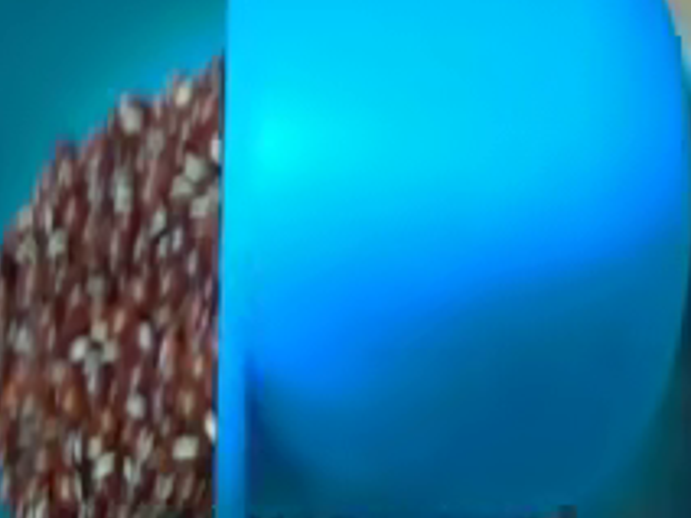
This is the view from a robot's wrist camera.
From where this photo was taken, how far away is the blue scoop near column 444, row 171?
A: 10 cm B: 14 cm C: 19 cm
A
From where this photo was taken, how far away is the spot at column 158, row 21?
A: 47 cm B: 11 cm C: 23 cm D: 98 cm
C
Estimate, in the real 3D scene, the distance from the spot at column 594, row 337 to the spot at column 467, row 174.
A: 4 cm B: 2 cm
B
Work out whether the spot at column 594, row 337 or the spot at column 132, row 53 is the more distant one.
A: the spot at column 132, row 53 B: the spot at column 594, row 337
A
